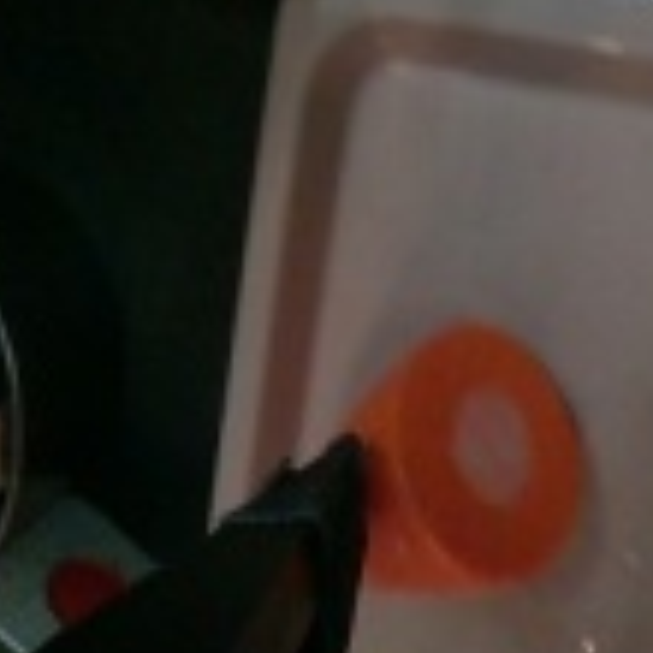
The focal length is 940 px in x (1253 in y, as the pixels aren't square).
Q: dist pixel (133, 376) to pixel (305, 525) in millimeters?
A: Estimated: 93 mm.
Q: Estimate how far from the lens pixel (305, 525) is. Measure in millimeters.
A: About 115 mm.
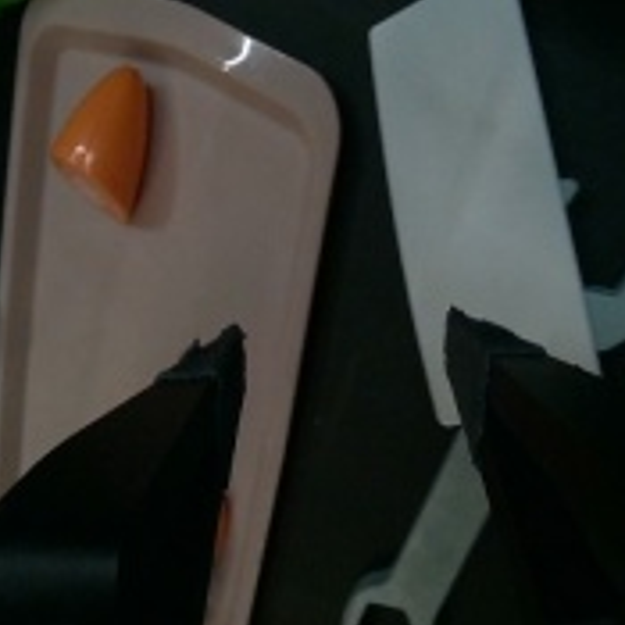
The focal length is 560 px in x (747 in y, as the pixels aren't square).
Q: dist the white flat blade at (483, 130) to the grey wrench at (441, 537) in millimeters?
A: Estimated: 108 mm.
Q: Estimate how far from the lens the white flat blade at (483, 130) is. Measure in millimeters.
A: About 175 mm.
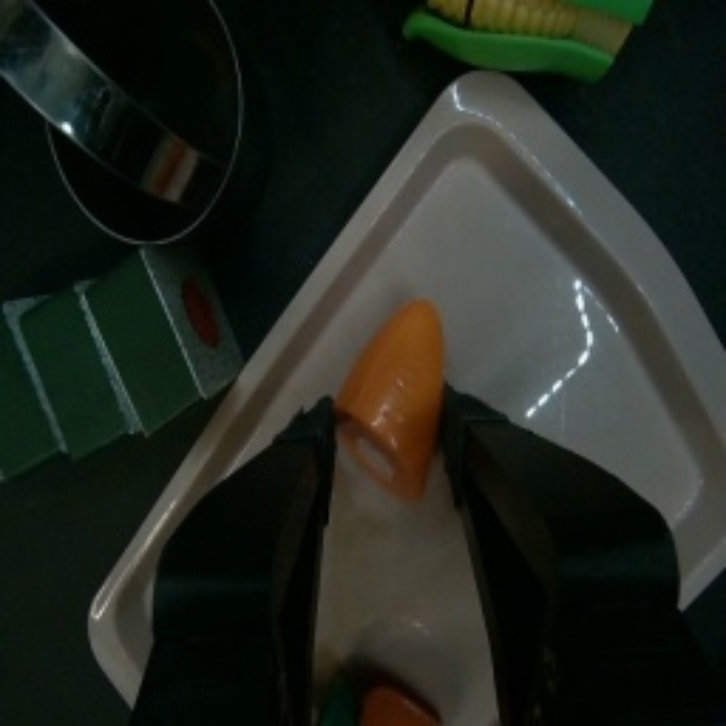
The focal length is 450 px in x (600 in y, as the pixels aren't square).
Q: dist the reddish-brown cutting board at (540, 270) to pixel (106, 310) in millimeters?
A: Estimated: 135 mm.
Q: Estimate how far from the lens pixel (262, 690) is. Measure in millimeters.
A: About 66 mm.
